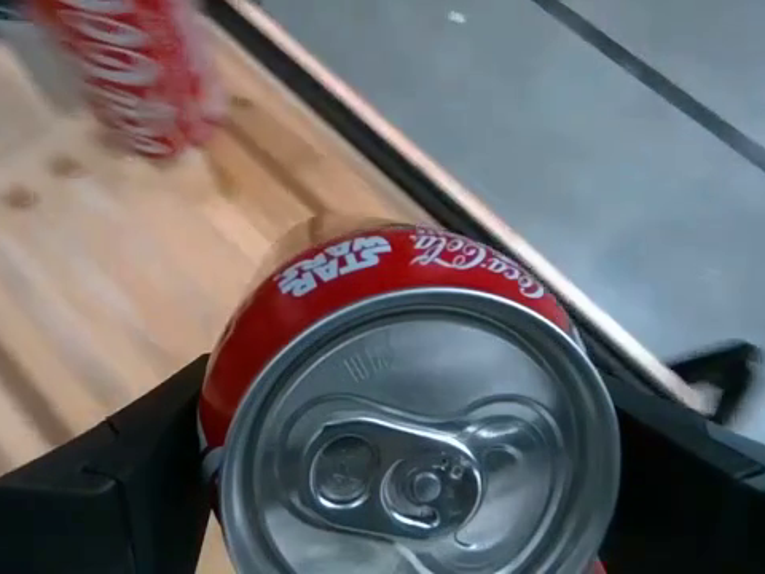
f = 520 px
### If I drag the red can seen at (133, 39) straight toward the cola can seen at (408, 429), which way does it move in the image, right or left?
right

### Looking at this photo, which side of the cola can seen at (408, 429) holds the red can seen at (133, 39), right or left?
left

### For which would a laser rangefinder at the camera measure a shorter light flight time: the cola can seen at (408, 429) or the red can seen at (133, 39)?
the cola can

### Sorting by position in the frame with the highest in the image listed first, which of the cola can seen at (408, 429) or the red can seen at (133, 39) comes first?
the red can

